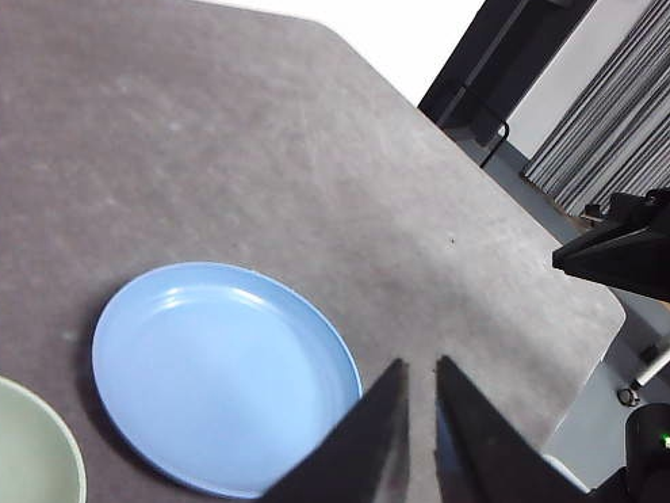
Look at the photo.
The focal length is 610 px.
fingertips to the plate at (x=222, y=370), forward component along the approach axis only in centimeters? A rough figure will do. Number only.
29

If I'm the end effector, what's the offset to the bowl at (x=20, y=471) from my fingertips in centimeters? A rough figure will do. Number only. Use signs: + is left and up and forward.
[+21, -16, +15]

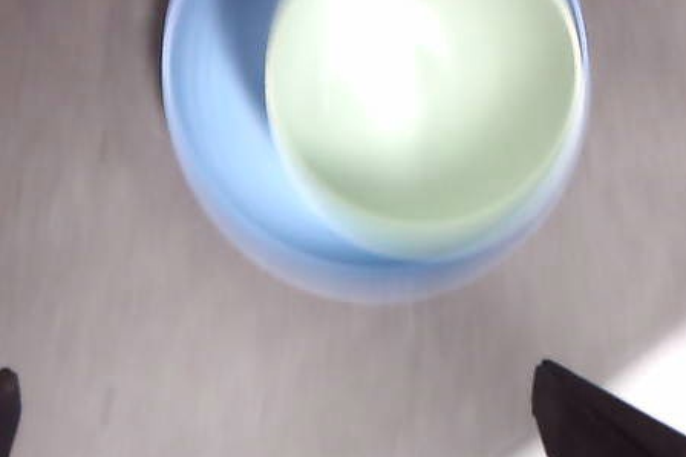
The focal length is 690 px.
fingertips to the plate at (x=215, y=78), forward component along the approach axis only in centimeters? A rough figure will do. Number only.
21

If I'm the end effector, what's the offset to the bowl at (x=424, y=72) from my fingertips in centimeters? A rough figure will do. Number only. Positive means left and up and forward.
[-7, +2, +23]

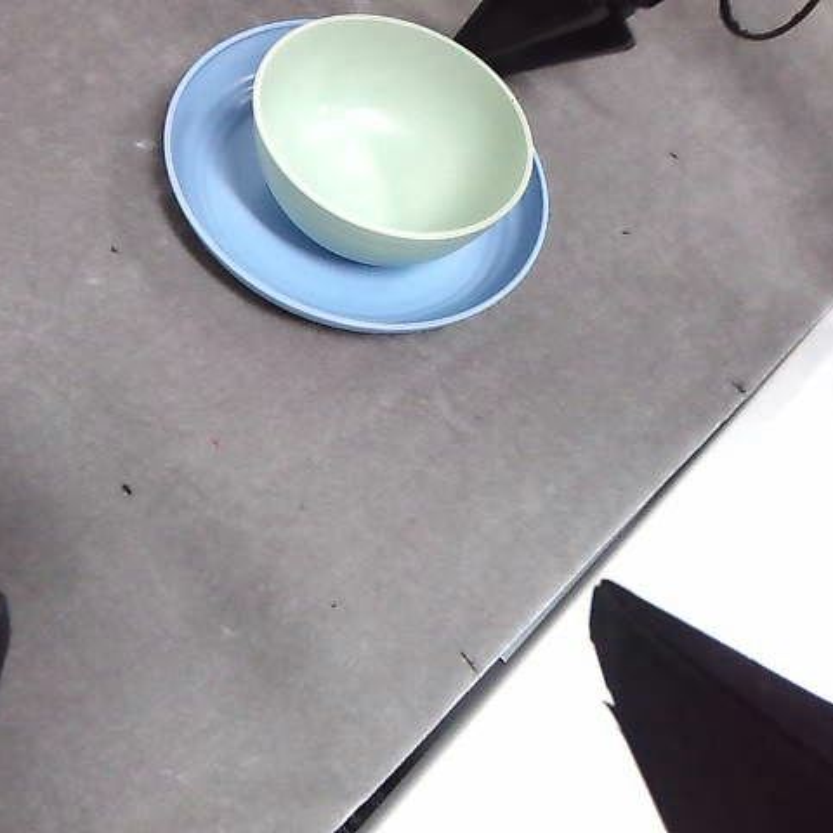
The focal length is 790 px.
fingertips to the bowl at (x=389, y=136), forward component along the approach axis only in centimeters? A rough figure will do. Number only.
35

